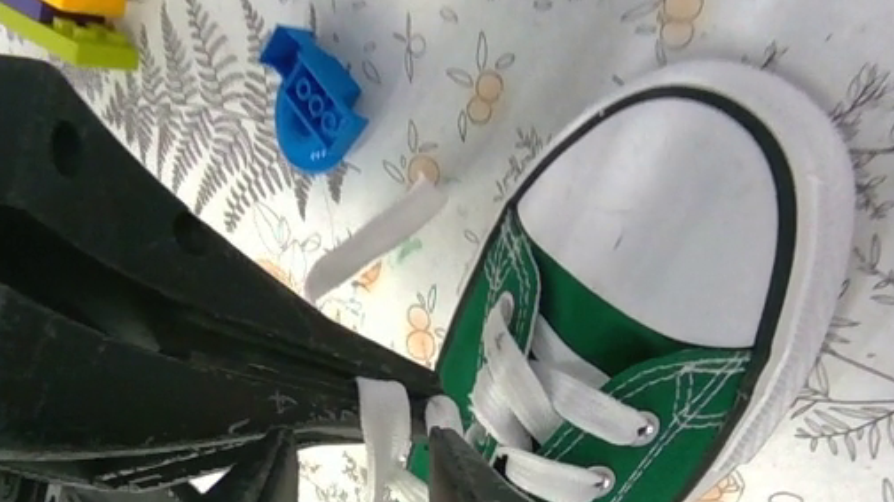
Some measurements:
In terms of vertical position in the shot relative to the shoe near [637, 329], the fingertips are further down.
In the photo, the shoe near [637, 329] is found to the right of the gripper.
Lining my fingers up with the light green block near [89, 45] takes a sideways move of 12 cm left.
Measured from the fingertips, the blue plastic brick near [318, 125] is 15 cm away.
